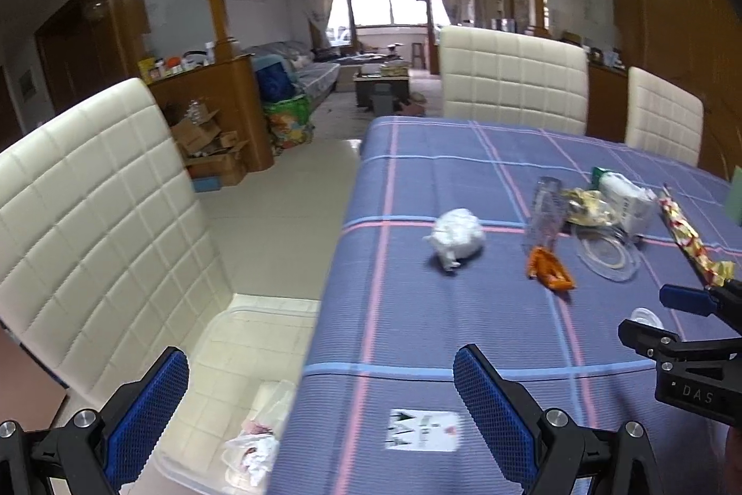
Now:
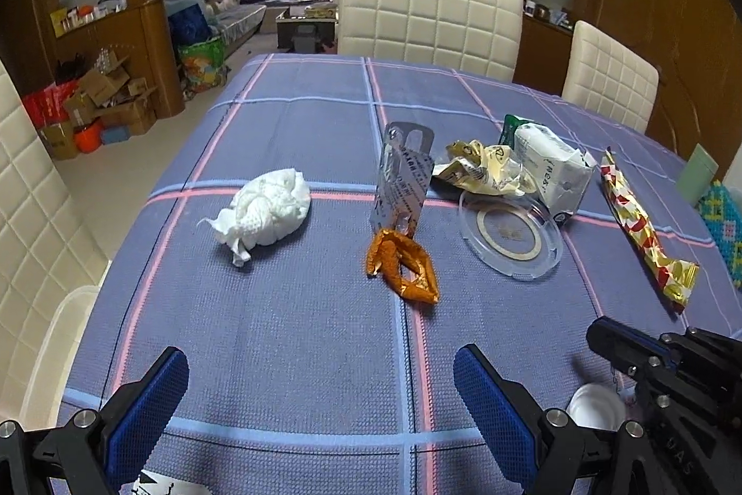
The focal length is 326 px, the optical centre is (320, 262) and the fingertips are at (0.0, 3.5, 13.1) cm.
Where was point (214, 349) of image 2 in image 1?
[445, 324]
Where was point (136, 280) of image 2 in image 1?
[362, 282]
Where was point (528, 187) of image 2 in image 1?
[612, 219]
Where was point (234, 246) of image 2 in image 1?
[450, 256]
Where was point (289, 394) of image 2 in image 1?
[500, 347]
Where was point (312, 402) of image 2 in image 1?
[514, 351]
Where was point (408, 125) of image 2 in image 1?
[546, 178]
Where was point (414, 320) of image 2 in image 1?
[561, 303]
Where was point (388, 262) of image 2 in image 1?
[542, 267]
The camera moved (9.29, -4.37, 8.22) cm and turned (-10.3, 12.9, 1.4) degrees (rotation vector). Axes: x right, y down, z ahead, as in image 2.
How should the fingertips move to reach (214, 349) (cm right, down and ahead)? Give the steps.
In image 1: (445, 324)
Lens distortion: too large to triangulate
Estimated depth ≈ 15.6 cm
Right of the camera ≈ -5.4 cm
Down from the camera ≈ 4.4 cm
From the fingertips = (right, down, depth) − fingertips = (-5.4, 4.4, 15.6) − (0.0, 3.5, 13.1) = (-5.4, 0.9, 2.5) cm
Between the fingers? no
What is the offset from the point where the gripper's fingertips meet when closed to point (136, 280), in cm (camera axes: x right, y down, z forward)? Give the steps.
In image 1: (362, 282)
Lens distortion: too large to triangulate
Estimated depth ≈ 18.1 cm
Right of the camera ≈ -11.6 cm
Down from the camera ≈ 1.1 cm
From the fingertips = (right, down, depth) − fingertips = (-11.6, 1.1, 18.1) − (0.0, 3.5, 13.1) = (-11.6, -2.4, 5.0) cm
Between the fingers? no
